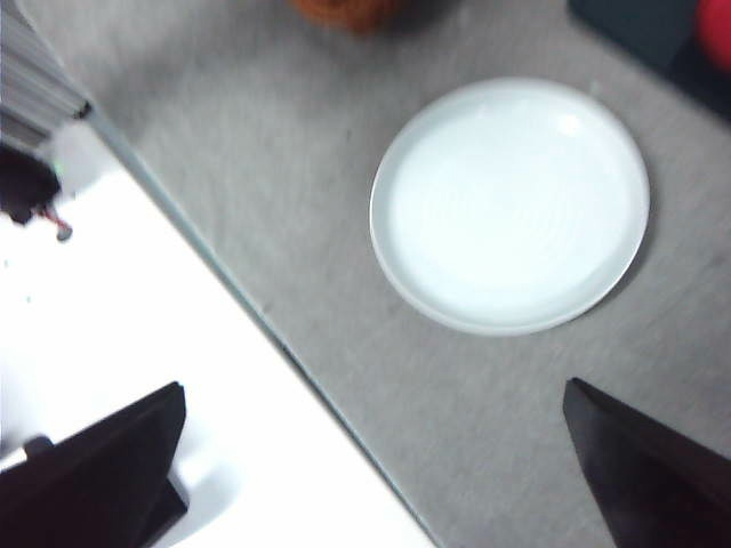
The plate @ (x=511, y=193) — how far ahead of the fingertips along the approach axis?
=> Around 26.1 centimeters forward.
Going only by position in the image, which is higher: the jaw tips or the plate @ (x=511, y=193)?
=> In the image, the plate @ (x=511, y=193) appears higher than the jaw tips.
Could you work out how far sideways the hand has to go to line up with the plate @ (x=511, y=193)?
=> Roughly 9.8 centimeters to the right.
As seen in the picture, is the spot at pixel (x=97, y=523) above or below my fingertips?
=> In the picture, the spot at pixel (x=97, y=523) is below the fingertips.
